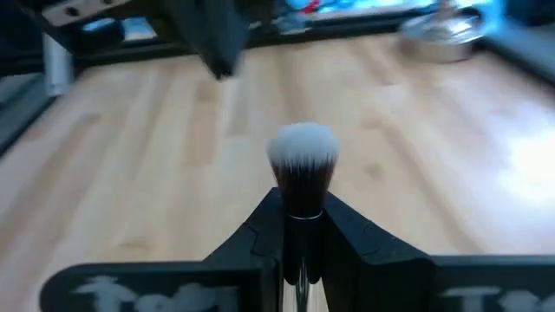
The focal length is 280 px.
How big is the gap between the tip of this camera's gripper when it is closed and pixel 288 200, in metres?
0.030

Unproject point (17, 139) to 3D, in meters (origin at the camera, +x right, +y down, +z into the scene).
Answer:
(-0.360, -0.019, 0.389)

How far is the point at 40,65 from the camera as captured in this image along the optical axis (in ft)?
1.822

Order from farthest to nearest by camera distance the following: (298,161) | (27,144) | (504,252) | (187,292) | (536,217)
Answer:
1. (27,144)
2. (536,217)
3. (504,252)
4. (298,161)
5. (187,292)

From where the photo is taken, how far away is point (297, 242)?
83 mm

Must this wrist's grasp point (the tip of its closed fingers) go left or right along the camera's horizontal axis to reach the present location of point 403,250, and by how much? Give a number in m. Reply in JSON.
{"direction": "right", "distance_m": 0.017}

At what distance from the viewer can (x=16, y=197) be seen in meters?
0.303

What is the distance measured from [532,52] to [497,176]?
28.3 cm

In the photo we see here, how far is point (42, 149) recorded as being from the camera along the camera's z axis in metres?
0.365

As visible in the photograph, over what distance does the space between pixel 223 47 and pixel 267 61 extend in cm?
42.4

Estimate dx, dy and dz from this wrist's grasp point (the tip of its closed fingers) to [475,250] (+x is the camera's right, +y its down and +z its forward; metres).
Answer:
(0.146, 0.057, 0.110)

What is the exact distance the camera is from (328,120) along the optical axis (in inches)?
14.24

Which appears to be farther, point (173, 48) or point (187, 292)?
point (173, 48)

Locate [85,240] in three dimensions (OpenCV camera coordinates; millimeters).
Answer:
(-174, 80, 255)

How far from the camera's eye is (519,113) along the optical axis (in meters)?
0.341

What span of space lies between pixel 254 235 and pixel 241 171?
240 millimetres

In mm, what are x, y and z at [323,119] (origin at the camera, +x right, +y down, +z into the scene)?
(62, -44, 364)

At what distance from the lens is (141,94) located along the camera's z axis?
457 mm

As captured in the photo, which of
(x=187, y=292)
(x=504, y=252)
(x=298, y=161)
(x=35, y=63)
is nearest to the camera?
(x=187, y=292)

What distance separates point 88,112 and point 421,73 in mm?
519

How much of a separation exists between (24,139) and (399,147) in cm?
49.2

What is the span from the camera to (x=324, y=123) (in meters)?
0.357

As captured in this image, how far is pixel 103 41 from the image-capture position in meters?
0.173

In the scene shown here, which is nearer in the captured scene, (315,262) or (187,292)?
(187,292)

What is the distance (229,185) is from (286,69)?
267 mm

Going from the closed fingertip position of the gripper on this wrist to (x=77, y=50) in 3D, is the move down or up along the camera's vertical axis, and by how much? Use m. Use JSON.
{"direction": "up", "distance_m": 0.081}
